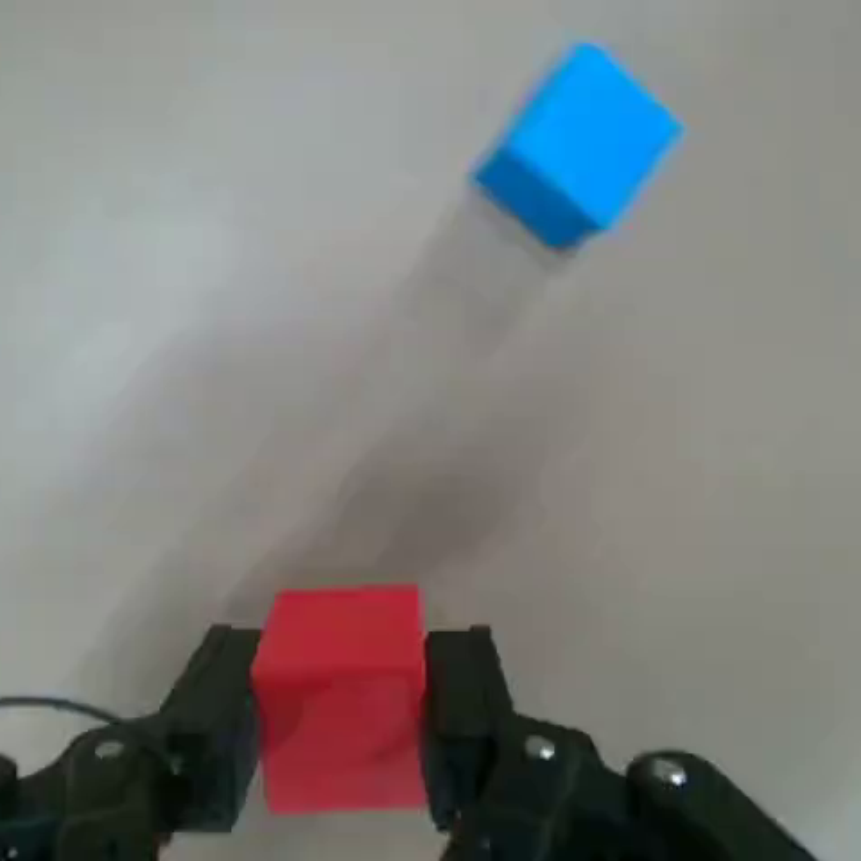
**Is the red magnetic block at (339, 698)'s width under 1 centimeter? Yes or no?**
No.

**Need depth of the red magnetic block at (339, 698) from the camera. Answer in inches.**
4.8 inches.

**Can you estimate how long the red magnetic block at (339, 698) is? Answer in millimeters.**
44 millimeters.

